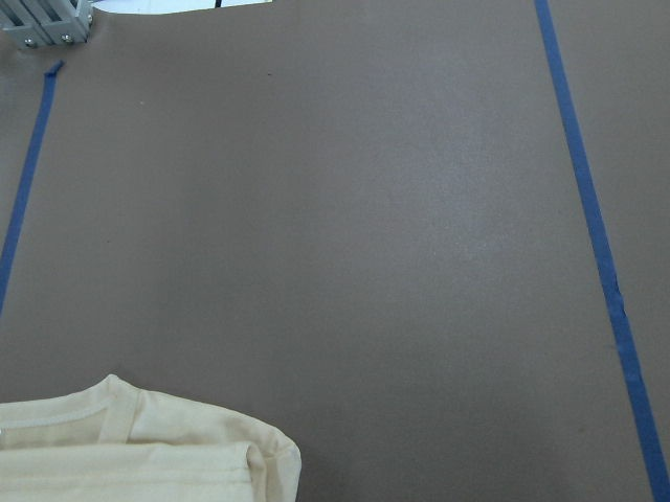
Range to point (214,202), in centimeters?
~34.2 cm.
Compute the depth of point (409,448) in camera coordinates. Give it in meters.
~0.269 m.
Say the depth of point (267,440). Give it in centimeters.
~27.5 cm.
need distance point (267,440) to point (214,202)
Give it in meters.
~0.164 m.
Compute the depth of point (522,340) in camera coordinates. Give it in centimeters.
~28.5 cm.
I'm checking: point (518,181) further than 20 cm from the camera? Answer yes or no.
Yes.
